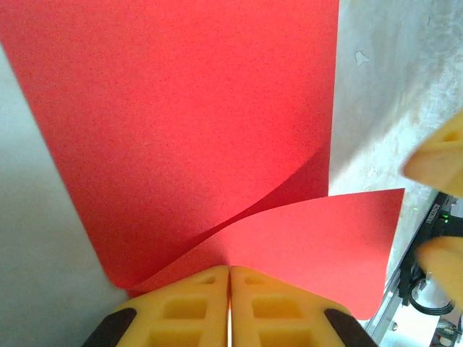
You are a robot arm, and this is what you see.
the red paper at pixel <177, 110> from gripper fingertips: 5.7 cm
